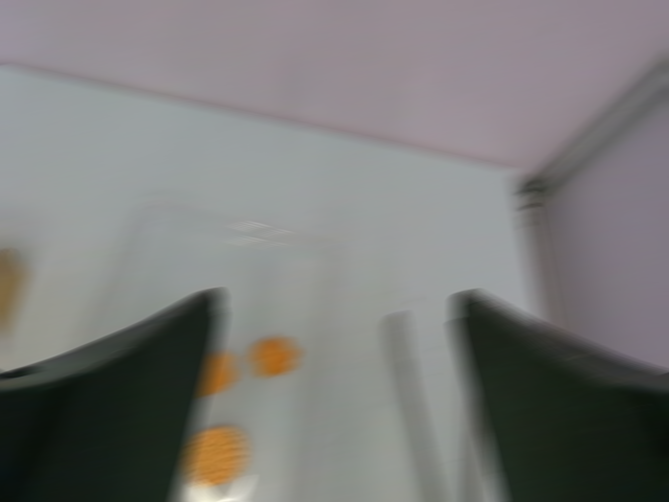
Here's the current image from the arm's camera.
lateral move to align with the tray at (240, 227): left by 0.12 m
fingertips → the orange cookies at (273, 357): 0.29 m
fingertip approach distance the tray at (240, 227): 0.25 m
